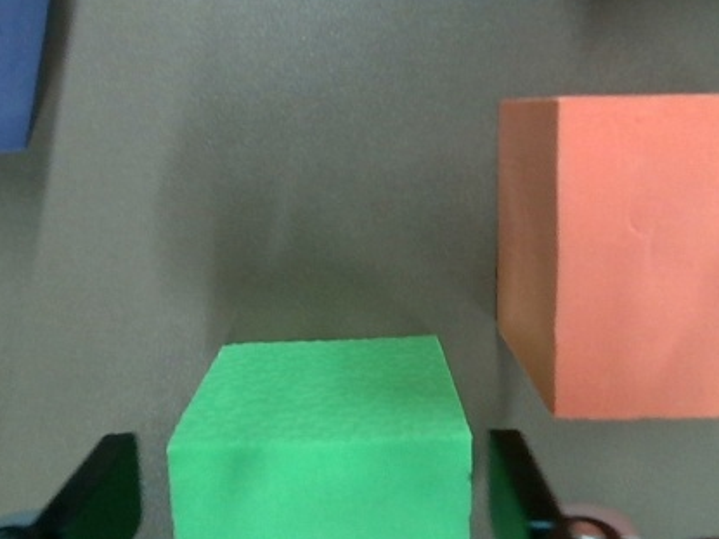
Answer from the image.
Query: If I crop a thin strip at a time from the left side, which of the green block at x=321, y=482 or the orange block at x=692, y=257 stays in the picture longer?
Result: The orange block.
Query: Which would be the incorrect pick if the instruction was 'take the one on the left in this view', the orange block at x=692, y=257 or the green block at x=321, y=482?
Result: The orange block.
